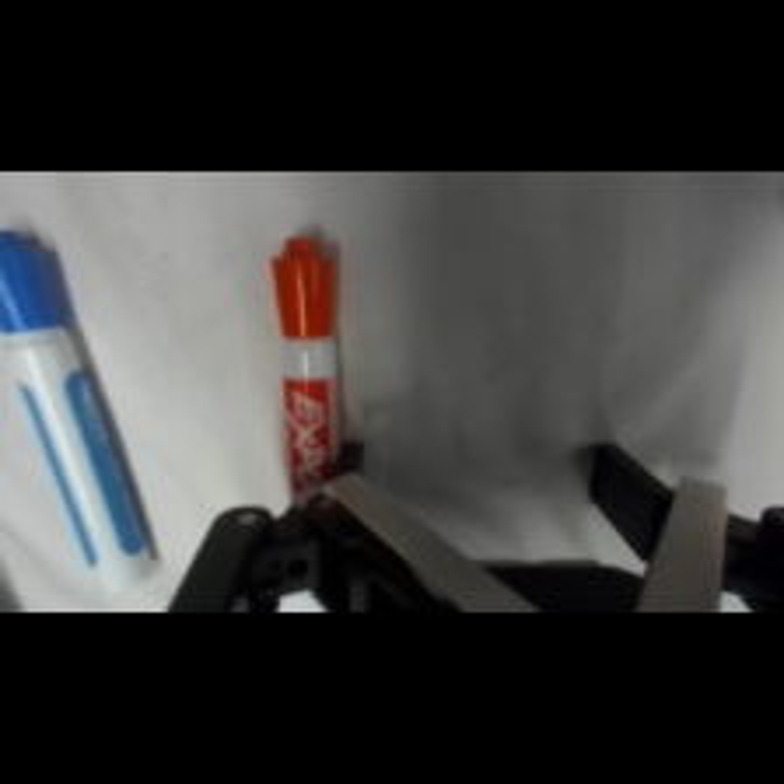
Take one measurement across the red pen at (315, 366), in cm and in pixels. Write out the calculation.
Real span ≈ 1.5 cm
Opposite edges: (284, 367), (333, 366)
Apparent span = sqrt((333 - 284)^2 + (367 - 366)^2) = 49 px
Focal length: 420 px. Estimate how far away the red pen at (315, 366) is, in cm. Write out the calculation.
Distance = focal length * real span / apparent span = 420 * 1.5 / 49 = 12.9 cm
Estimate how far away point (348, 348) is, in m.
0.134
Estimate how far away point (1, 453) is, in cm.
14.7
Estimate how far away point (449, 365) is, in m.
0.134
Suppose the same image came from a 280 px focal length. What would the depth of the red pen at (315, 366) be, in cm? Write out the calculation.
Distance = focal length * real span / apparent span = 280 * 1.5 / 49 = 8.6 cm
